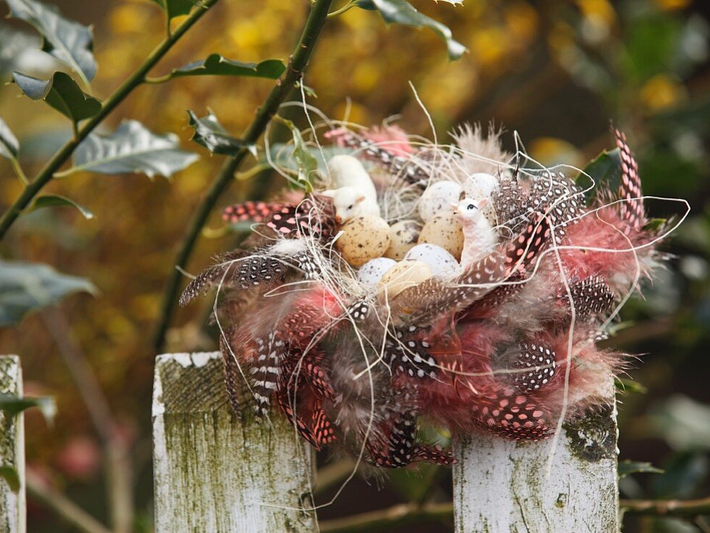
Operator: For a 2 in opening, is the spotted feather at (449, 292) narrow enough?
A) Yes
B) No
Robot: A
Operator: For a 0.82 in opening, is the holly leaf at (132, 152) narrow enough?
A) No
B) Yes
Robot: A
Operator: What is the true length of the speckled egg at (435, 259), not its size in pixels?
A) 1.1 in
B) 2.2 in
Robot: A
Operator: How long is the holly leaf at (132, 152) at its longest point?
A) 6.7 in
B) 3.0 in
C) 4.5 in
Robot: B
